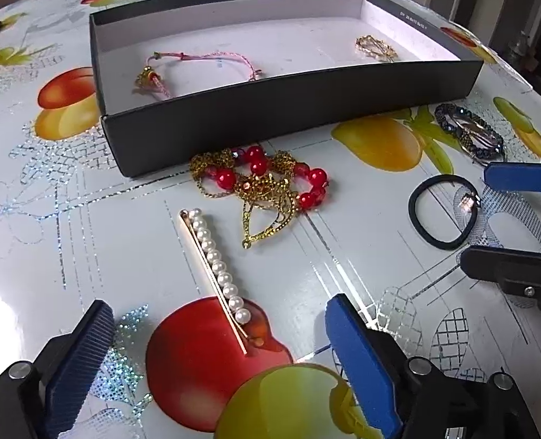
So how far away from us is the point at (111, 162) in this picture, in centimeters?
Around 16 cm.
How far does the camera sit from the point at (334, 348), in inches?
That's 4 in.
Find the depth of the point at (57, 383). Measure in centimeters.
I'd estimate 6 cm.
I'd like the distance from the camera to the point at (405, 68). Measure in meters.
Maybe 0.18 m.
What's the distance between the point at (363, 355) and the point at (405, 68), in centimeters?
It comes to 17 cm.
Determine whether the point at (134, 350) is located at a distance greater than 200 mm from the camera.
no
